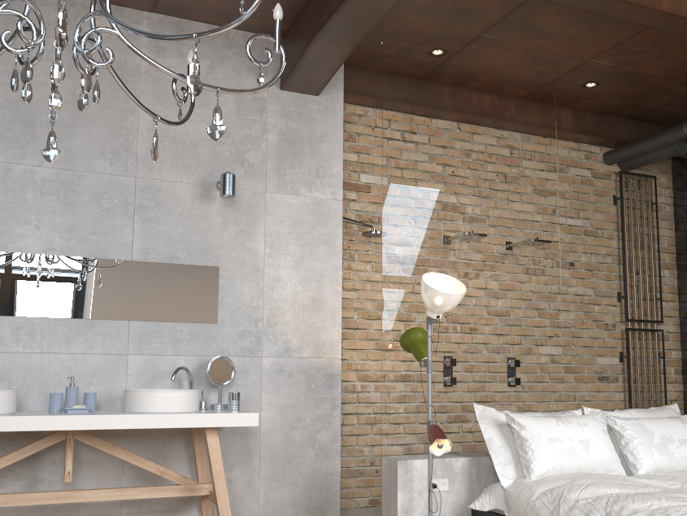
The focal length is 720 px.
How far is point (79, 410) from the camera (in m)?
4.034
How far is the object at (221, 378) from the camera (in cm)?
457.7
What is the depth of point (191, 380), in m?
4.404
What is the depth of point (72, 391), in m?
4.135
